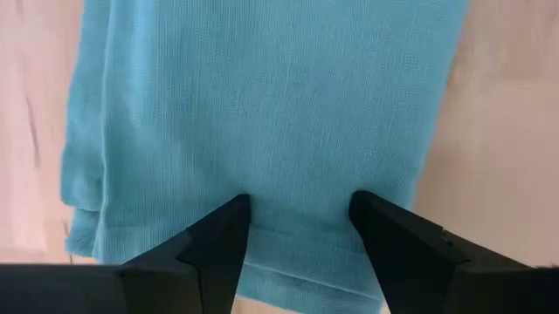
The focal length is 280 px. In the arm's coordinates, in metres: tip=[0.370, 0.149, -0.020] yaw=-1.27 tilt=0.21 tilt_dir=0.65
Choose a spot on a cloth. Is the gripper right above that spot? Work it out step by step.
Cloth: pixel (263, 98)
Spot straight below the gripper: (307, 209)
Error right in the picture: about -0.016 m
Error up in the picture: about 0.042 m
Picture right, in the arm's axes = (cos(yaw), sin(yaw)) = (cos(-1.27), sin(-1.27)) = (0.296, -0.955)
Picture up, in the arm's axes = (-sin(yaw), cos(yaw)) = (0.955, 0.296)
Move = error right * picture right + error up * picture up = -0.016 * (0.296, -0.955) + 0.042 * (0.955, 0.296) = (0.035, 0.028) m
New position = tip + move = (0.370, 0.149) + (0.035, 0.028) = (0.405, 0.177) m
Distance to move = sqrt(0.035^2 + 0.028^2) = 0.045 m
Lined up (within 0.02 m)? 0.045 >= 0.02, so no
